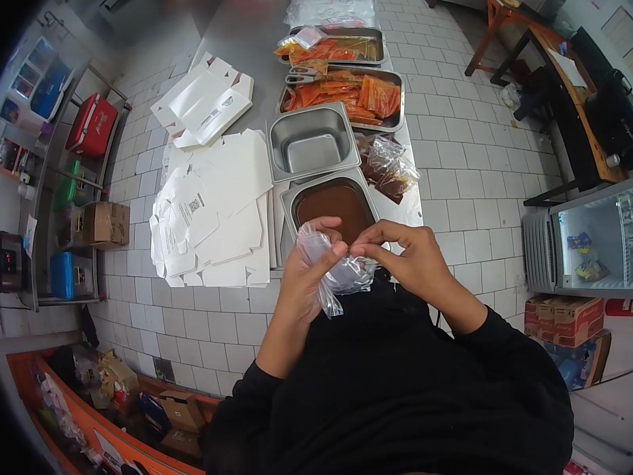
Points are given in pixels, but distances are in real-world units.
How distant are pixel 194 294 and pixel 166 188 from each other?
105.7 centimetres

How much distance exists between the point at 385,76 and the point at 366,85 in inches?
4.25

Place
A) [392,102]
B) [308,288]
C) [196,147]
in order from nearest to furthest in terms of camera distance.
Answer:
[308,288] → [392,102] → [196,147]

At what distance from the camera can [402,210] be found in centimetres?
52.4

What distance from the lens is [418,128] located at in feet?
4.645

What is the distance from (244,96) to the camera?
0.574 m

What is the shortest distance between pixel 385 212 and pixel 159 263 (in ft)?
1.918

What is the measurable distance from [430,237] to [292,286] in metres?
0.172

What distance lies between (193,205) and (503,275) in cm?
169.7

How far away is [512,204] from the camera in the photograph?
1278mm

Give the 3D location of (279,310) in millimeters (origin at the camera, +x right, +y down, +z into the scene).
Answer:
(-48, 92, 301)

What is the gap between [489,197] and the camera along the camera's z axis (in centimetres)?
130.8

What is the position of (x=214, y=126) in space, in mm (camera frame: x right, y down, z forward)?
(-286, -298, 580)

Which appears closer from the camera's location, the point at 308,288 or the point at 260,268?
the point at 308,288

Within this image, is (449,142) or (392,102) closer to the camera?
(392,102)

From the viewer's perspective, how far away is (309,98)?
21.74 inches

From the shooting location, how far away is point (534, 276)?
3.536 ft

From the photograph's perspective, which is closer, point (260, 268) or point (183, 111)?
point (260, 268)

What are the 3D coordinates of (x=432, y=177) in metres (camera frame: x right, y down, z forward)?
(0.707, -0.371, 1.354)

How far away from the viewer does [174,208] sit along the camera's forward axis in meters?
0.554

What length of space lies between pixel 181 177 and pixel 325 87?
436mm

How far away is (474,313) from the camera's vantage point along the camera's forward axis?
25.9cm

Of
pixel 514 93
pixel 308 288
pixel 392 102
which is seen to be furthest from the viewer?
pixel 514 93
